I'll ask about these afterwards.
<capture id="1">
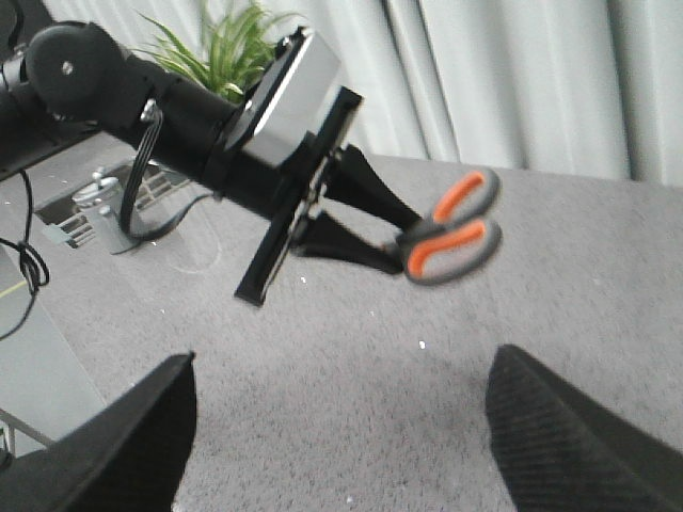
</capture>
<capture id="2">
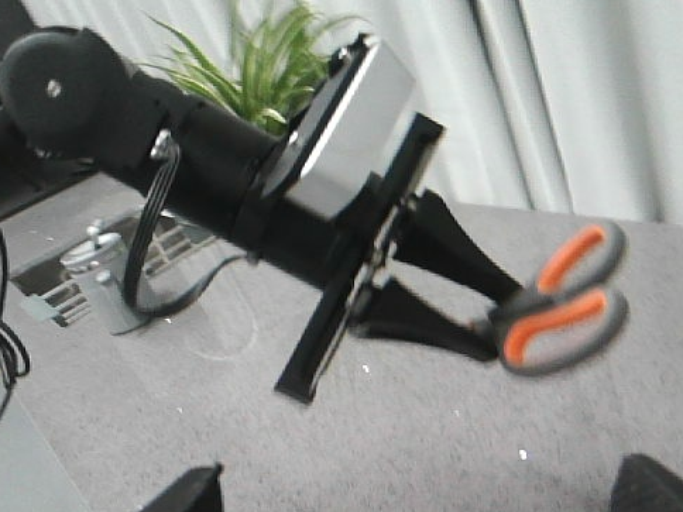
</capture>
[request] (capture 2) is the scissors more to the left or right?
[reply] right
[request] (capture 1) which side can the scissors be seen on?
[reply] right
